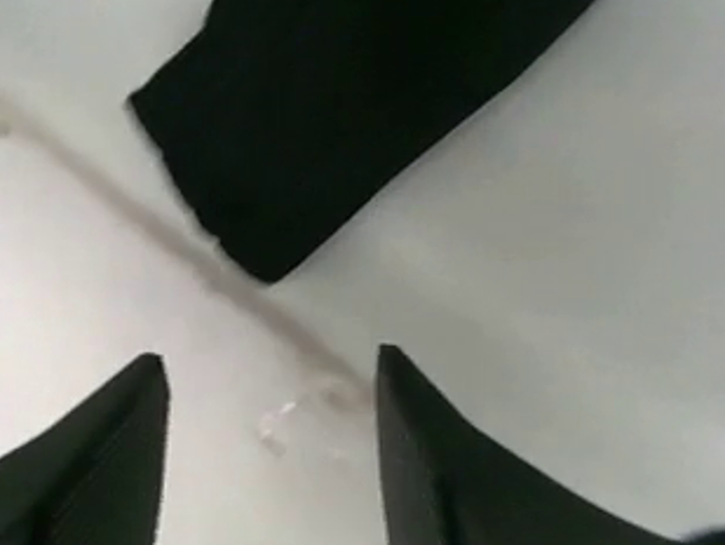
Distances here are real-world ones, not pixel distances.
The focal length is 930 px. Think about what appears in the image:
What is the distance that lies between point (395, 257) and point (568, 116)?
0.049 metres

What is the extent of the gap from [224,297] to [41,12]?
92mm

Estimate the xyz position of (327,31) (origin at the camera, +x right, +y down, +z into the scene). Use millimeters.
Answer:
(-7, -50, 192)

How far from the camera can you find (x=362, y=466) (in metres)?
0.213

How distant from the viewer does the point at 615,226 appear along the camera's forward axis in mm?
178

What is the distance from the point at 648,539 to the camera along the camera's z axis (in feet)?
0.253

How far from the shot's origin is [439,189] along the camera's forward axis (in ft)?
0.638

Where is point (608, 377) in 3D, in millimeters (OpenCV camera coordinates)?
(48, 21, 186)

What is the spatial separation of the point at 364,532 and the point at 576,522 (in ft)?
0.468

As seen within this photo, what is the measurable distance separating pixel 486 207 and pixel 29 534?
0.129 meters

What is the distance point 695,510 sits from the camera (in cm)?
18.4

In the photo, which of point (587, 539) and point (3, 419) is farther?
point (3, 419)

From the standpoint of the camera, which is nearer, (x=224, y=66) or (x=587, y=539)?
(x=587, y=539)

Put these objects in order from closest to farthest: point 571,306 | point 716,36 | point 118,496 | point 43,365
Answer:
point 118,496
point 716,36
point 571,306
point 43,365

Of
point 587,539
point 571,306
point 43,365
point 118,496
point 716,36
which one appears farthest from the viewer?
point 43,365

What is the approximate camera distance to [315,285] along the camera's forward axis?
0.217 metres

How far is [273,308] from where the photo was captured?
22.2cm

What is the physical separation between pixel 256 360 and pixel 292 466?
27 mm

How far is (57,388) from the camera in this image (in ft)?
0.856

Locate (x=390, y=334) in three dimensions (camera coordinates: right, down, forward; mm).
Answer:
(6, 14, 209)

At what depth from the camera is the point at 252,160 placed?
208 mm

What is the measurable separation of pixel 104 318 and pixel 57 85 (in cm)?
6.4

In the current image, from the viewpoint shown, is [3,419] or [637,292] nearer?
[637,292]
